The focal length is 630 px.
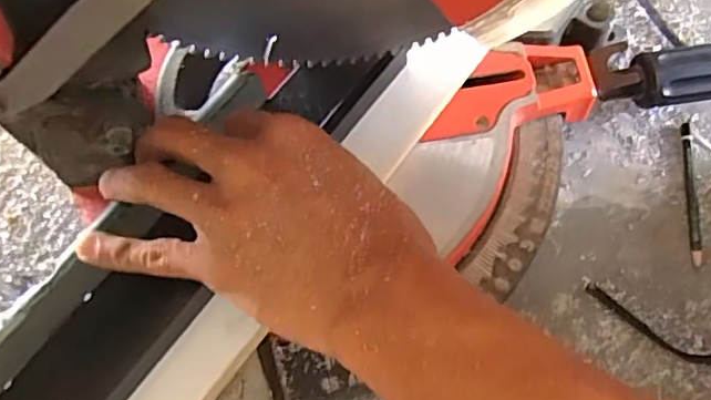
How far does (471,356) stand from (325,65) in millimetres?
214

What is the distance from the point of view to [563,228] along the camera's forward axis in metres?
0.43

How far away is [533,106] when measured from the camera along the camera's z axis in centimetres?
38.7

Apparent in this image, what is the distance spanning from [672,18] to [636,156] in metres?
0.13

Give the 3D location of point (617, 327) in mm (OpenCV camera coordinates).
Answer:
(172, 84, 403)

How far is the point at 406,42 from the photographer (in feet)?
1.15

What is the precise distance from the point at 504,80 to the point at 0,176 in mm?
357

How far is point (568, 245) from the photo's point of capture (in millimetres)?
426

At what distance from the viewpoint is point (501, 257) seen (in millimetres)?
375

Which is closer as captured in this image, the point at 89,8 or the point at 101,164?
the point at 89,8

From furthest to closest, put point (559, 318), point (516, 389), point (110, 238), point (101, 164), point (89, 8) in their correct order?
1. point (559, 318)
2. point (101, 164)
3. point (110, 238)
4. point (89, 8)
5. point (516, 389)

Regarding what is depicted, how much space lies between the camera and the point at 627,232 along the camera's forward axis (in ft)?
1.40

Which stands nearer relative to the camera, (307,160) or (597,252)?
(307,160)

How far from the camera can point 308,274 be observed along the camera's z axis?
0.25 meters

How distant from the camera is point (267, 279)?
258 mm

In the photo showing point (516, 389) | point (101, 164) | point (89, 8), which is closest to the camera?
point (516, 389)

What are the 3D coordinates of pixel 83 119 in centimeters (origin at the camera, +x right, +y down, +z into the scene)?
(-13.3, -4.0, 32.7)

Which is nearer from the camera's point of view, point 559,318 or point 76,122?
point 76,122

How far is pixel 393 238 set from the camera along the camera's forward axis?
249mm

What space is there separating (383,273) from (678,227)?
0.28 meters

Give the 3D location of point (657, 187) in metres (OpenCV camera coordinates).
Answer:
(0.216, -0.009, 0.435)

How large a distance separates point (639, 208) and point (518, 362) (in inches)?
11.48

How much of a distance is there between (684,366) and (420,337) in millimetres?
270
